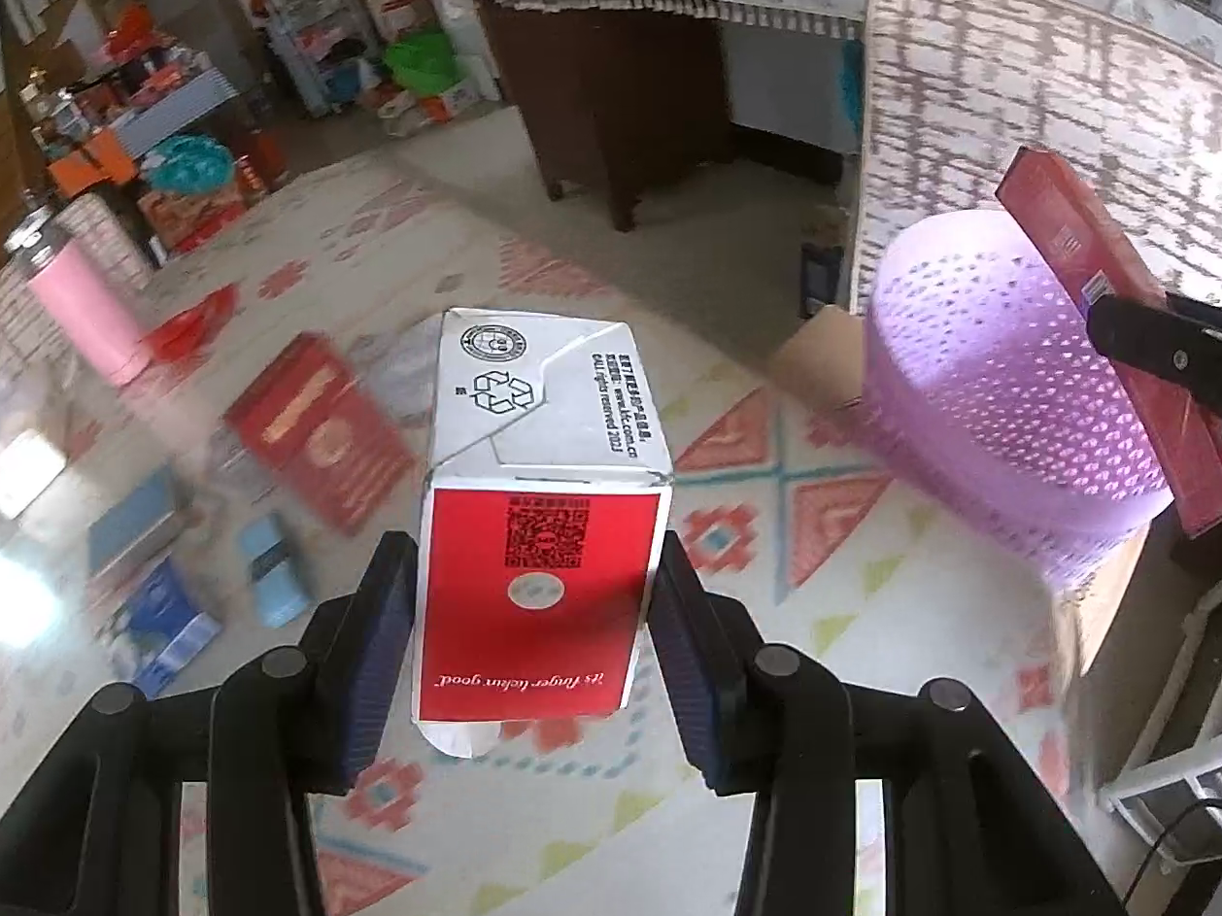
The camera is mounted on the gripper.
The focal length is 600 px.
Q: Which way along the image's horizontal axis does the white-and-red box @ (548, 462) need to go to meet the pink flask? Reply with left or right.
A: left
Q: To get to the white-and-red box @ (548, 462), which way along the depth axis does the pink flask move, closer to the camera or farther from it?
A: closer
Q: Which direction in the image, down or up, should the pink flask be moved toward the white-and-red box @ (548, 462)?
A: down
Q: Is the white-and-red box @ (548, 462) too wide for the fingers, given they open to 1.8 cm?
A: yes
